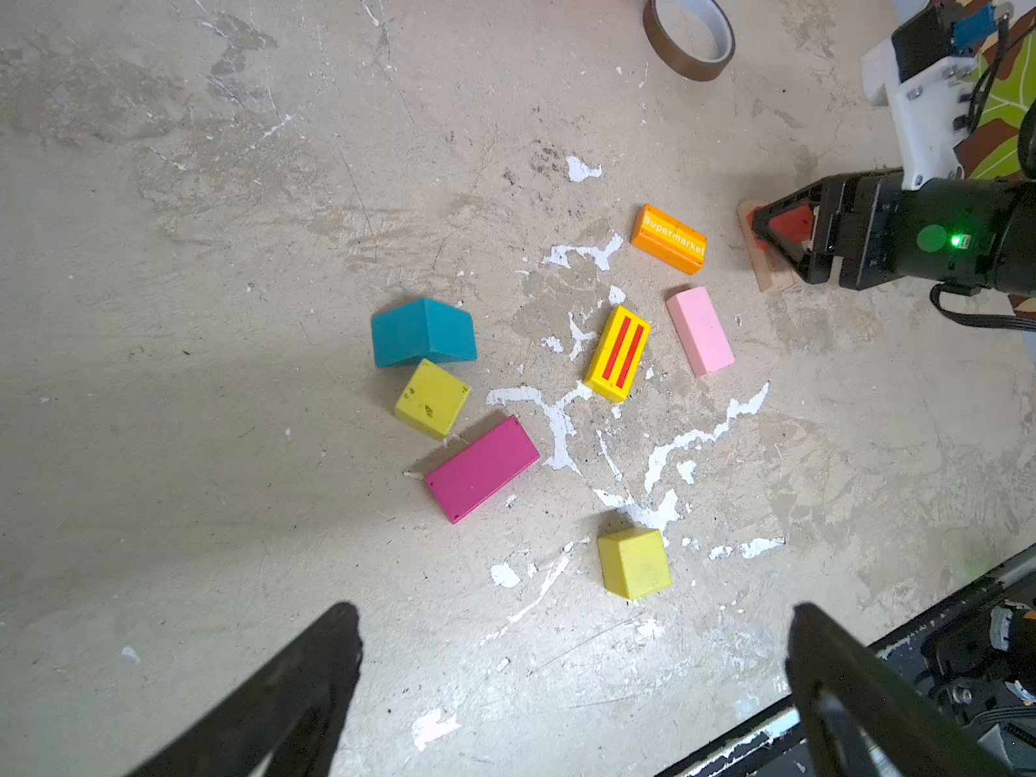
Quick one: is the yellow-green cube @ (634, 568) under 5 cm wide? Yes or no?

yes

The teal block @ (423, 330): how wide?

3.1 cm

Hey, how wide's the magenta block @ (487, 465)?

2.8 cm

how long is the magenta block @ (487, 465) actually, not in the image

5.9 cm

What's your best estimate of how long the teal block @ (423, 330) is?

5.7 cm

